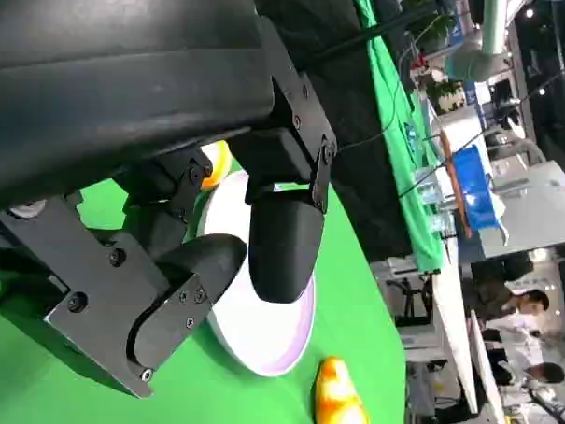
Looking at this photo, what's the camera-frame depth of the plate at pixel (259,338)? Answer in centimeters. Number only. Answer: 34.5
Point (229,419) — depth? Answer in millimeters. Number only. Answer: 288
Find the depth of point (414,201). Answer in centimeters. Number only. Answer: 97.1
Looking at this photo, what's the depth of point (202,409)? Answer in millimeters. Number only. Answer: 267
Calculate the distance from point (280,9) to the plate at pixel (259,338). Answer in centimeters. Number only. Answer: 75.6
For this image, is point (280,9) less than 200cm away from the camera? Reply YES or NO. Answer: YES.
